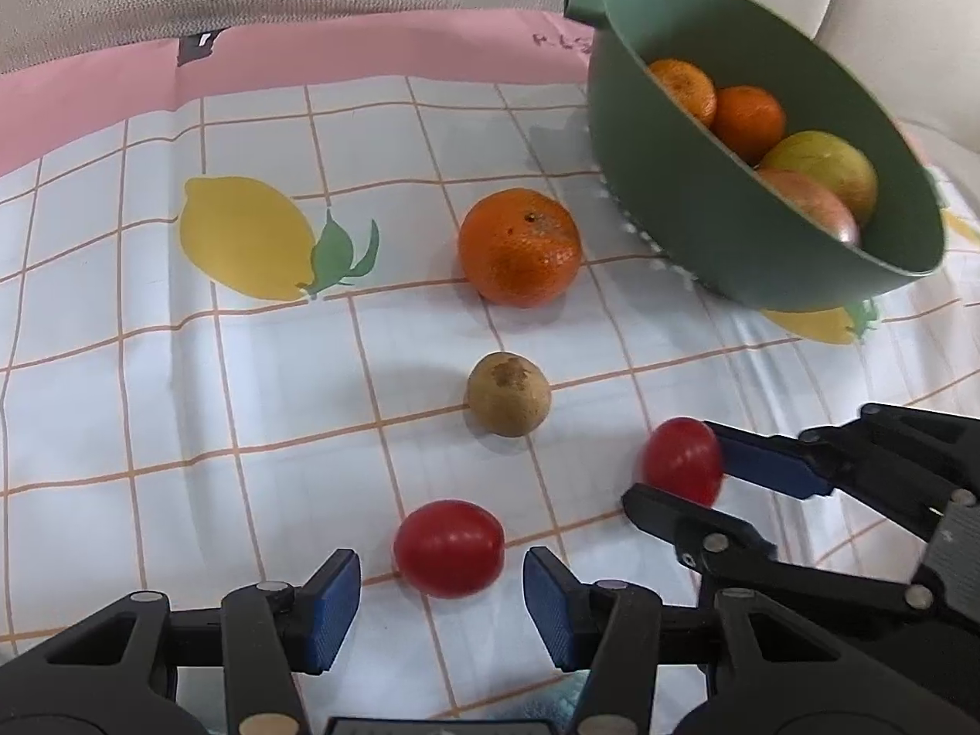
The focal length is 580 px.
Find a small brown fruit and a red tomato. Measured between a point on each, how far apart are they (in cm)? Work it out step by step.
Small brown fruit: pixel (508, 391), depth ~ 18.0 cm
Red tomato: pixel (447, 548), depth ~ 16.3 cm
Difference in the image plane ~ 5.0 cm
Depth difference = 18.0 - 16.3 = 1.7 cm
Distance = sqrt(difference in the image plane**2 + depth difference**2) = sqrt(5.0**2 + 1.7**2) = 5.3 cm
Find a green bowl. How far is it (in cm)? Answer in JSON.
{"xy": [684, 188], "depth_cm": 18.1}
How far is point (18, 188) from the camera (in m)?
0.20
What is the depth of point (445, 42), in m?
0.27
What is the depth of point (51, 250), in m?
0.19
